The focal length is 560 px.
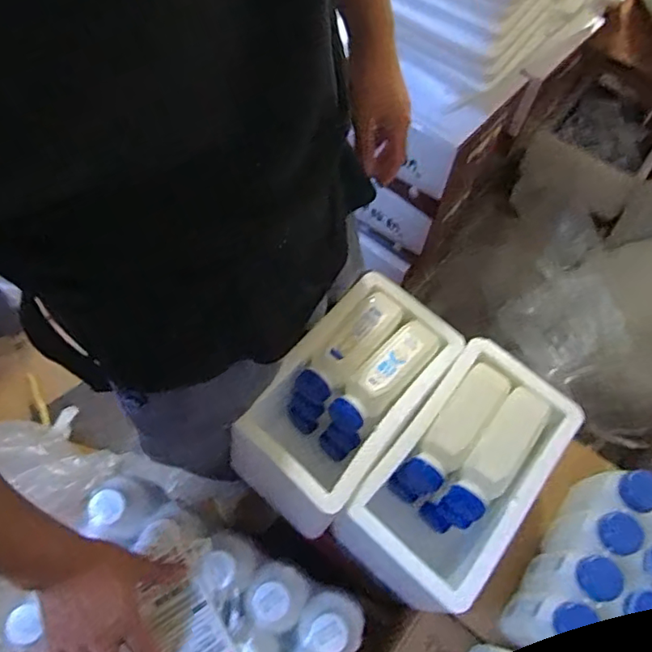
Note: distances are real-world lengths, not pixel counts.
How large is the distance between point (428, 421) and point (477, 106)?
488 mm

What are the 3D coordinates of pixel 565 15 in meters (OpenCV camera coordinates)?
(0.344, -0.445, 0.796)

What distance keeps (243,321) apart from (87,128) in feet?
0.566

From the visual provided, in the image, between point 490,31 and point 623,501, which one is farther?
point 490,31

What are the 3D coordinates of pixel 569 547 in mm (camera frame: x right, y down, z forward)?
(252, 229, 575)

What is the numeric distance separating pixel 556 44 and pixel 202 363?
0.782 metres

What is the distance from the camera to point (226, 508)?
3.390ft

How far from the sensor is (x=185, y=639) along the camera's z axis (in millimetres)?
556

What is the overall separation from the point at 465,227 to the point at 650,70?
17.39 inches

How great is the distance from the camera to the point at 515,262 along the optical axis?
1194 millimetres

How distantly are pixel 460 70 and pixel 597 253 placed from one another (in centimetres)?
60.1

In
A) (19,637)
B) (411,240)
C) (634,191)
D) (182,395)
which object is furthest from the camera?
(634,191)

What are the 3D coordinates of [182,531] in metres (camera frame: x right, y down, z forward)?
(-0.156, 0.224, 0.605)

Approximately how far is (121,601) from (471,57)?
73.2cm

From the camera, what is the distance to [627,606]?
1.689ft

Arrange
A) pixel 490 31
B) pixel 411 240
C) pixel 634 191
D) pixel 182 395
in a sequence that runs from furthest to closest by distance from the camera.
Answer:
pixel 634 191, pixel 411 240, pixel 490 31, pixel 182 395

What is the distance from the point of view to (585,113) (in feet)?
4.387

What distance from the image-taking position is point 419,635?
0.638m

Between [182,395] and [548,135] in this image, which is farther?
[548,135]

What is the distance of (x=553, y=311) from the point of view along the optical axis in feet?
3.741

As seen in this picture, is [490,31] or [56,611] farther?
[490,31]

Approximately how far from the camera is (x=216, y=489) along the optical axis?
1042 millimetres

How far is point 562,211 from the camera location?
120.7 centimetres
